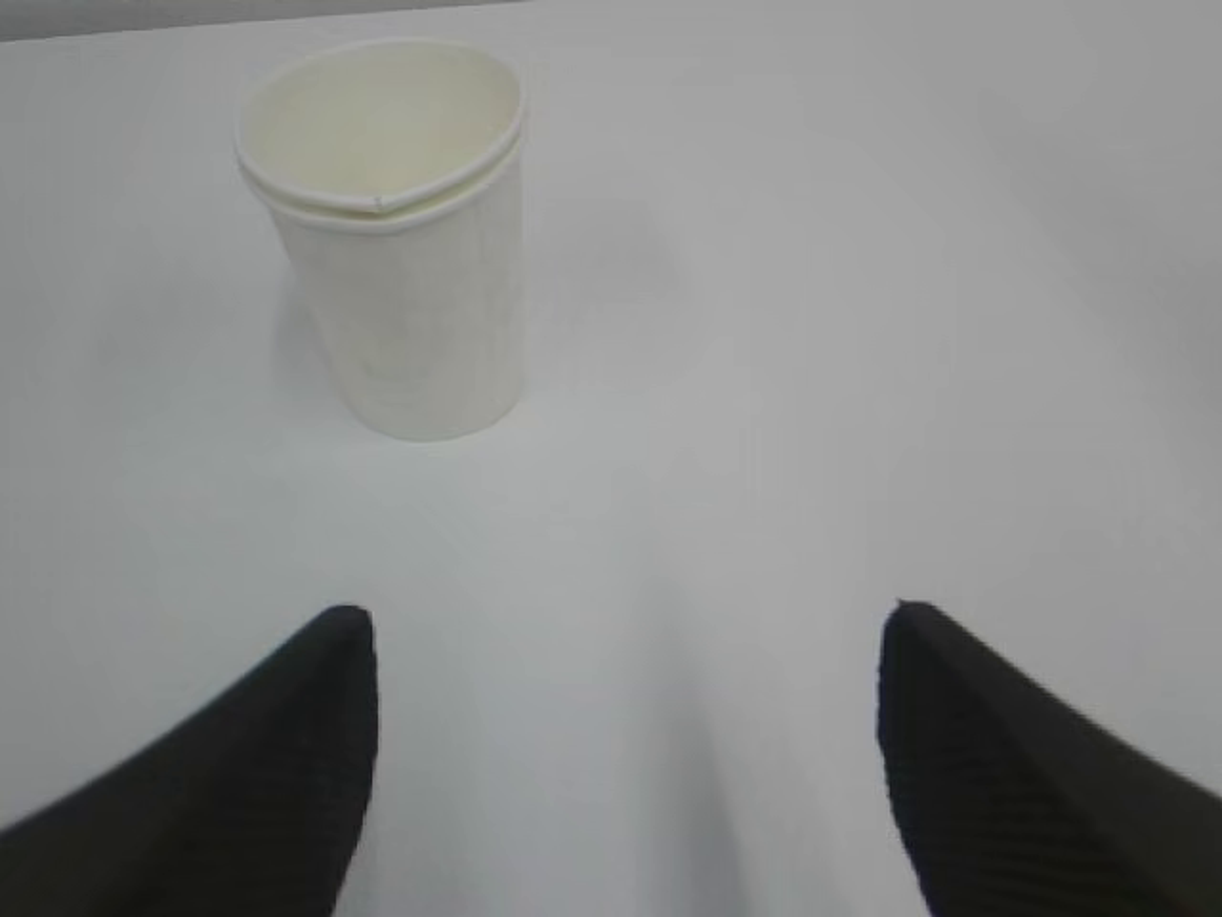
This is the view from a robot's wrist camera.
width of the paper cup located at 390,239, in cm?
Best guess: 5.7 cm.
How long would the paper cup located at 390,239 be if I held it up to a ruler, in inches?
I'd put the paper cup located at 390,239 at 4.0 in.
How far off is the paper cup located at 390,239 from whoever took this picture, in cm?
The camera is 20.2 cm from the paper cup located at 390,239.
